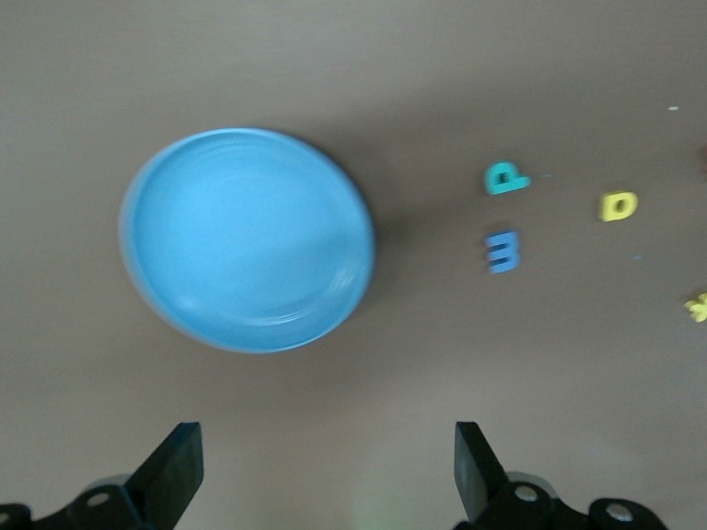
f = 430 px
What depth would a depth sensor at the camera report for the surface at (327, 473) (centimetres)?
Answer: 49.5 cm
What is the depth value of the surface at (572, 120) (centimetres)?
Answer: 33.8 cm
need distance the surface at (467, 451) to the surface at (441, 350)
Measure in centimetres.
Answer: 30.1 cm
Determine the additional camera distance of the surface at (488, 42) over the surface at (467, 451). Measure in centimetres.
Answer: 18.1 cm
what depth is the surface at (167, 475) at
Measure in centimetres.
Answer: 12.3 cm
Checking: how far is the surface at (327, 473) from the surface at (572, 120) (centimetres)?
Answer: 43.9 cm
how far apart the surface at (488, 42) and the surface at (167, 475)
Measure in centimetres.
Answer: 33.1 cm
